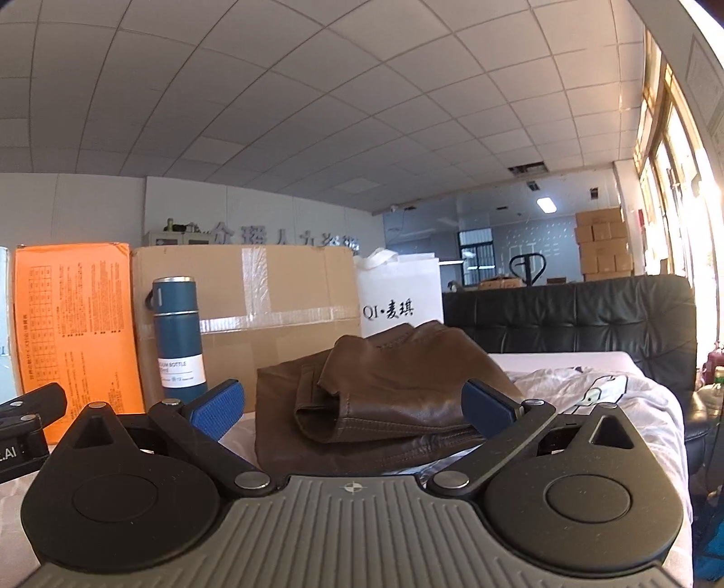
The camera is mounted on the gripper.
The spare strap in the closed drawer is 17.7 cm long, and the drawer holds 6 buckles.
If you measured straight from the white bag @ 400,294 to the black sofa @ 588,312 with a ruler, what would you get (centimetres)? Round it. Reply in plain English.
Estimated: 108 cm.
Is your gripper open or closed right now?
Your gripper is open.
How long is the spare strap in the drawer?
The spare strap is 17.7 cm long.
The white bag @ 400,294 is how far from the camera (centimetres)? Round it. Reply in plain English.
Roughly 72 cm from the viewpoint.
For the spot @ 602,394 and the brown leather garment @ 385,397, which is farther from the camera? Reply in plain English.
The spot @ 602,394 is more distant.
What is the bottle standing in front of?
A brown cardboard box.
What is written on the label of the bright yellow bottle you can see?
The bottle is dark blue, not yellow.
